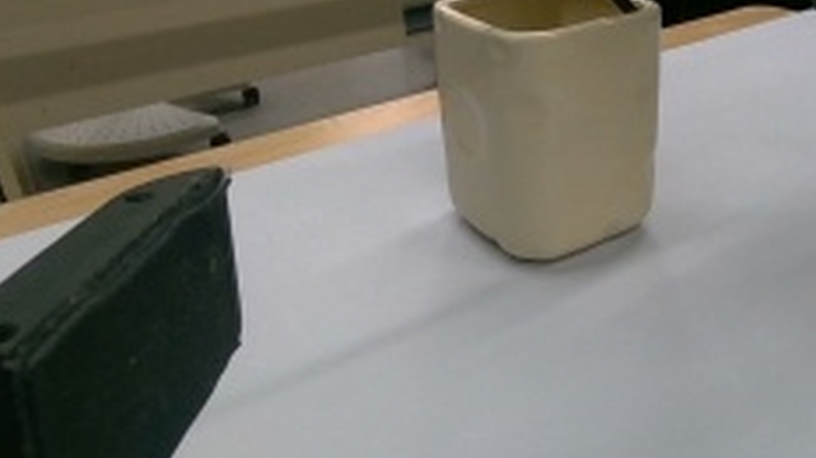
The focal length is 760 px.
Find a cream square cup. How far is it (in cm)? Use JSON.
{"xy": [548, 57], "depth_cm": 30.1}
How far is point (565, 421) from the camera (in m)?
0.258
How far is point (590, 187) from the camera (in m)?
0.336
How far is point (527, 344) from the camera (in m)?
0.296
